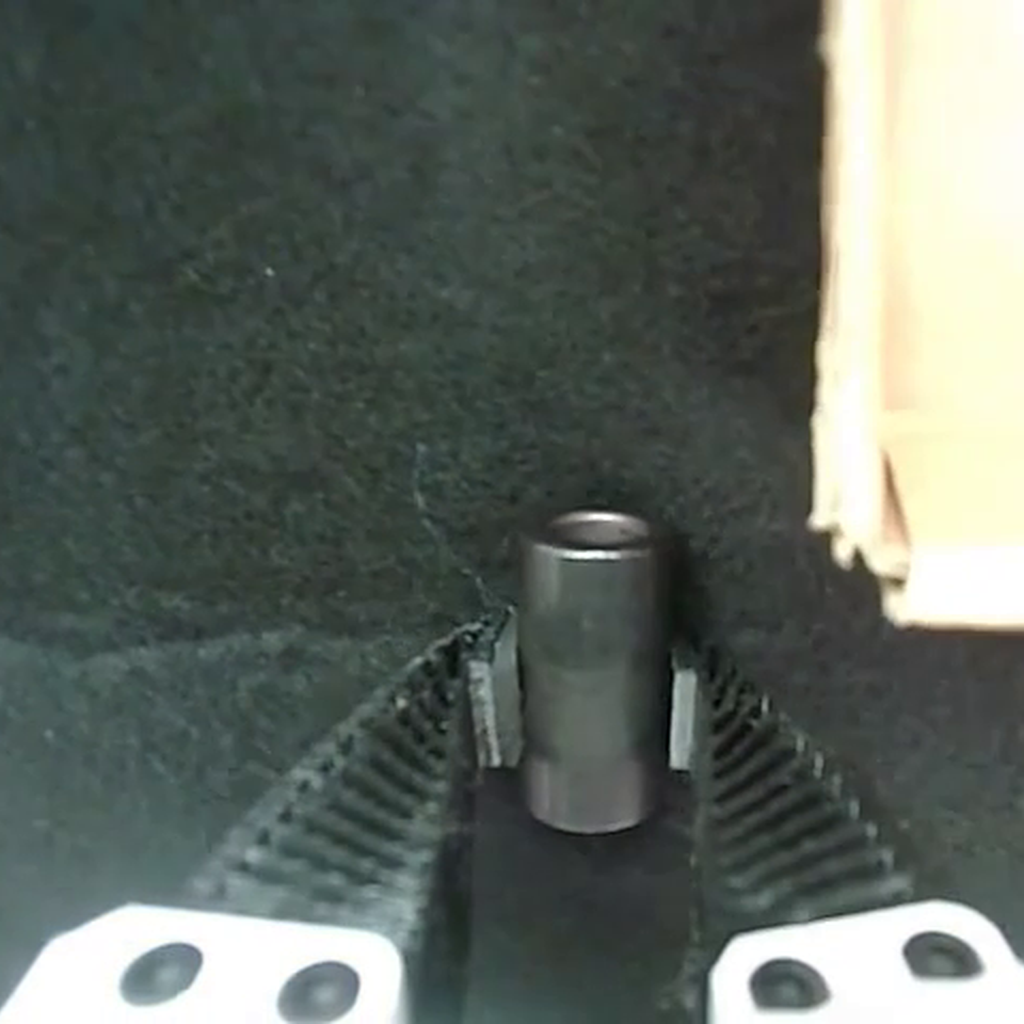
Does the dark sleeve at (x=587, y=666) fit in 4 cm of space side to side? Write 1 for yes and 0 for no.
1
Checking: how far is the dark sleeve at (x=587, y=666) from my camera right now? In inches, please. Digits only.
4.7
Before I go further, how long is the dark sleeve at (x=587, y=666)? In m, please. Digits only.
0.042
